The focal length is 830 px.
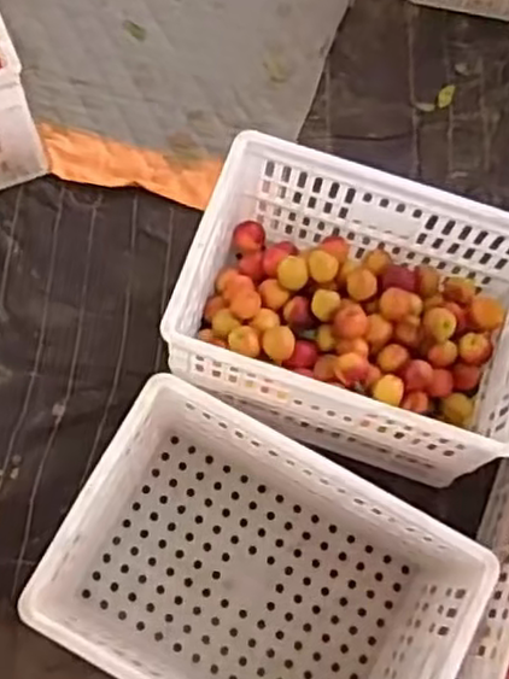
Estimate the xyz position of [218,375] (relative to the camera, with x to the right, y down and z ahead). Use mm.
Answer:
(-53, 54, 1226)

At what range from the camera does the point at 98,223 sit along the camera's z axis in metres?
1.478

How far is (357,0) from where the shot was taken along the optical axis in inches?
65.39

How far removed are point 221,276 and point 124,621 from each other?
0.575 metres

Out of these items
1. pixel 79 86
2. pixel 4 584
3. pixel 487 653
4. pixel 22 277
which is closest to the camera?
pixel 487 653

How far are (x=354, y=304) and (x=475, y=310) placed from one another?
19.6 cm

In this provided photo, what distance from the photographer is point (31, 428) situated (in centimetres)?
135.5

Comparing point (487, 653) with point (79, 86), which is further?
point (79, 86)

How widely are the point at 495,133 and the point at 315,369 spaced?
0.595m

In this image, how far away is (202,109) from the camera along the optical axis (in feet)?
5.194

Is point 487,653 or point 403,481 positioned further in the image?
point 403,481

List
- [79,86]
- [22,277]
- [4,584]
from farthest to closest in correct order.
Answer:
[79,86] → [22,277] → [4,584]

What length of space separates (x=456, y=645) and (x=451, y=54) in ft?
3.680

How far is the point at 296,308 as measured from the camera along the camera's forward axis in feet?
4.512

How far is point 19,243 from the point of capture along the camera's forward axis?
1457 mm

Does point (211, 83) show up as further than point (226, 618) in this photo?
Yes

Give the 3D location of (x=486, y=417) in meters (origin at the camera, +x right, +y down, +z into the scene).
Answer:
(0.352, 0.119, 1.275)

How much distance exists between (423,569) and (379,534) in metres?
0.086

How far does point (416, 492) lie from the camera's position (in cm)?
139.1

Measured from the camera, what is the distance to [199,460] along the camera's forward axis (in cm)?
134.8

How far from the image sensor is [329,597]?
1314 millimetres

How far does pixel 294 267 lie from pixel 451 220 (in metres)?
0.263

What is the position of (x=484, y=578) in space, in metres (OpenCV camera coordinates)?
(0.291, 0.303, 1.065)
